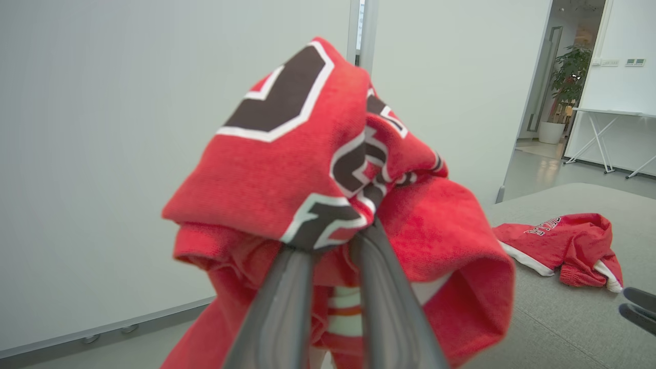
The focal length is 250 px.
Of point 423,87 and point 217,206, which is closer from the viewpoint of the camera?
point 217,206

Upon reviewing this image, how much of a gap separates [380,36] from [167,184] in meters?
0.69

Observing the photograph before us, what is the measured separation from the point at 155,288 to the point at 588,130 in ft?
16.29

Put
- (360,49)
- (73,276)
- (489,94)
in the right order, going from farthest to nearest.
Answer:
(489,94) > (360,49) > (73,276)

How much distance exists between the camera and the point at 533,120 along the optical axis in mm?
4134

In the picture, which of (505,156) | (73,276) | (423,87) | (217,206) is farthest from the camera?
(505,156)

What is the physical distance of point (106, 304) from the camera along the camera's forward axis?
0.59 metres

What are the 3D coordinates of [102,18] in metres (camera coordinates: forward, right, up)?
(0.425, -0.411, 0.322)

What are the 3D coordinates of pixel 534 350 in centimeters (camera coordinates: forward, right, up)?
(36.2, 31.1, -23.6)

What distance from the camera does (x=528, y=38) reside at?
1028 mm

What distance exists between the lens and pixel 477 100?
1.00m

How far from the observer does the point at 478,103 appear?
1.00m

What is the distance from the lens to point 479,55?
0.92m

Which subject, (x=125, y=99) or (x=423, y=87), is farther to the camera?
(x=423, y=87)

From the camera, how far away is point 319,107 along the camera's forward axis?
0.07 meters

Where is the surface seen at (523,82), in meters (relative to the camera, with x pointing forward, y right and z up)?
(1.106, 0.885, 0.515)

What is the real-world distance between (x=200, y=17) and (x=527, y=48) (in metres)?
1.29

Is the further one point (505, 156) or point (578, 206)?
point (505, 156)

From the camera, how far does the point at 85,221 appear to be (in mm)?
517

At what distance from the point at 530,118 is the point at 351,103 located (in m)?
5.45

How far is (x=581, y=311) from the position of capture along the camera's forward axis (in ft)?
1.20

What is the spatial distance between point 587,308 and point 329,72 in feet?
1.78

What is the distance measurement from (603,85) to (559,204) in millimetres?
3949
